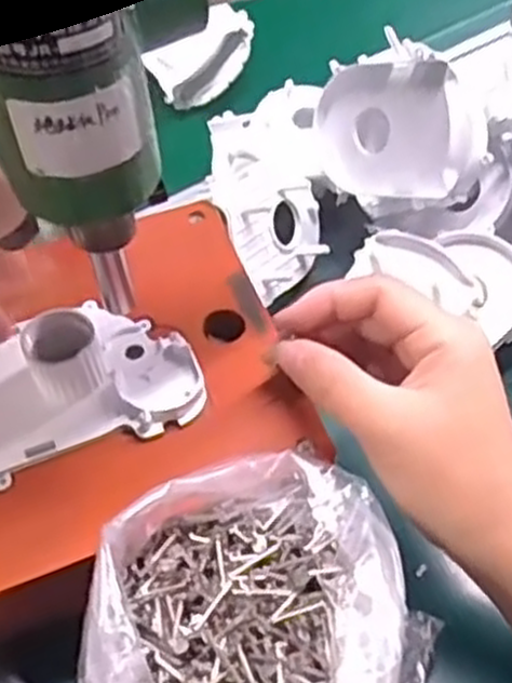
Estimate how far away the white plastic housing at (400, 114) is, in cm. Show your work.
Edges: (313, 123), (486, 123)
Real size ~ 9.0 cm
Size in the image = 486 - 313 = 173 px
Focal length ~ 840 px
Depth = focal length * real size / size in the image = 840 * 9.0 / 173 = 43.7 cm
